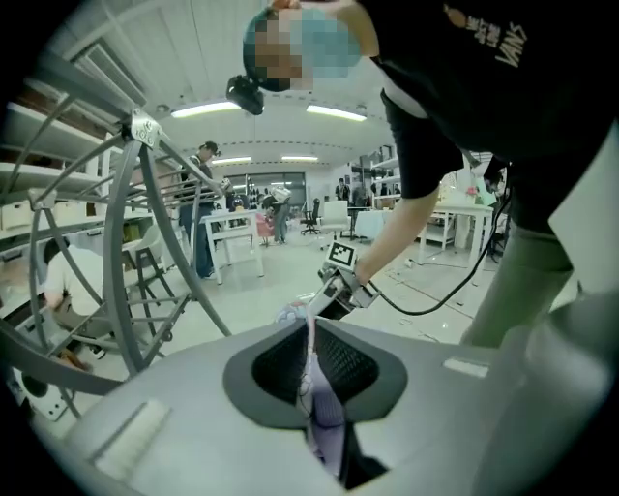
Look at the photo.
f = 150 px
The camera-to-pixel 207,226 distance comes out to 135 cm.
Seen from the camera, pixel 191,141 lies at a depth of 259 cm.
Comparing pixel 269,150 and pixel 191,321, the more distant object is pixel 269,150.
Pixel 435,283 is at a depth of 117 cm.
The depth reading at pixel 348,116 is 214 cm.
